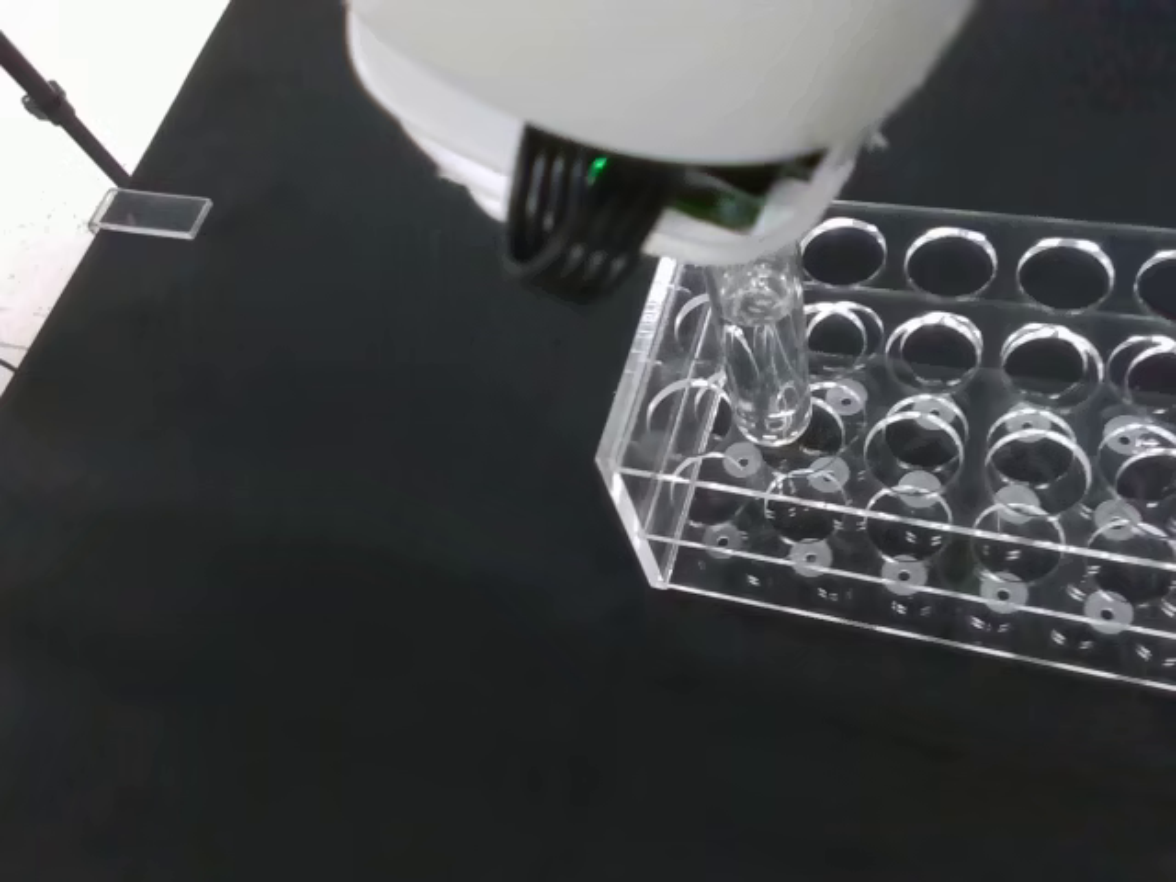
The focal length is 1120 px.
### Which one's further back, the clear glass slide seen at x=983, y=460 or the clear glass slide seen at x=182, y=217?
the clear glass slide seen at x=182, y=217

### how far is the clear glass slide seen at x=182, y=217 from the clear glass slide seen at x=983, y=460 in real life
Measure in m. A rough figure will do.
0.29m

